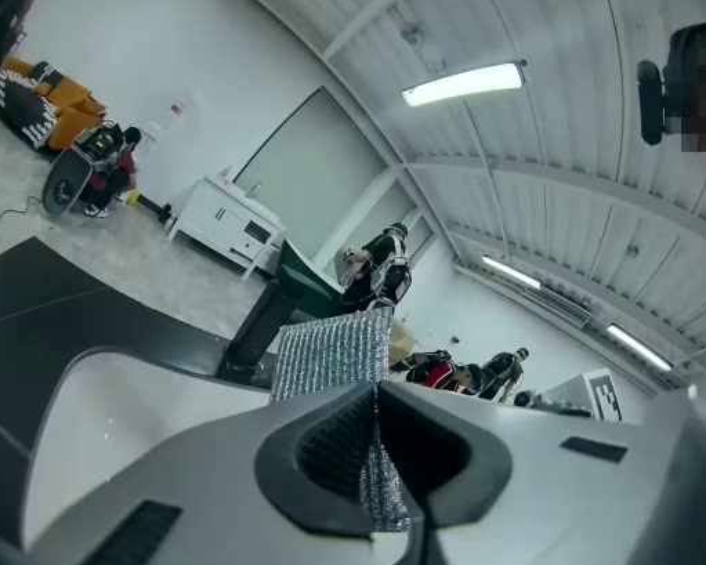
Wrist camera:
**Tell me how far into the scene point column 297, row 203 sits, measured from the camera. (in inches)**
109.3 in

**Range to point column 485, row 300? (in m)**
3.972 m

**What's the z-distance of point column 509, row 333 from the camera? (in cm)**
342.0 cm

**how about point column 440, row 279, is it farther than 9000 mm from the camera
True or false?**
false

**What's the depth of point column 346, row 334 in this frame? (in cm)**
13.1 cm

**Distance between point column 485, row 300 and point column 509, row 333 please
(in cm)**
86.8 cm

